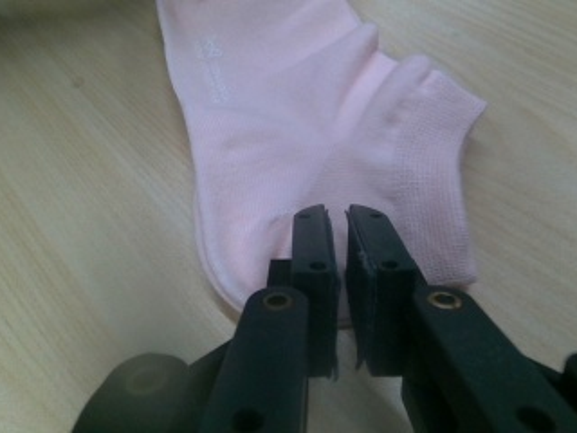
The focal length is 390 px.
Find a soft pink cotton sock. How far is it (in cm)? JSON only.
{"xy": [327, 125], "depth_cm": 13.3}
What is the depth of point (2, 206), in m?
0.135
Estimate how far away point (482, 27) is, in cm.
16.8
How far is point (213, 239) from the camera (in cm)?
10.6
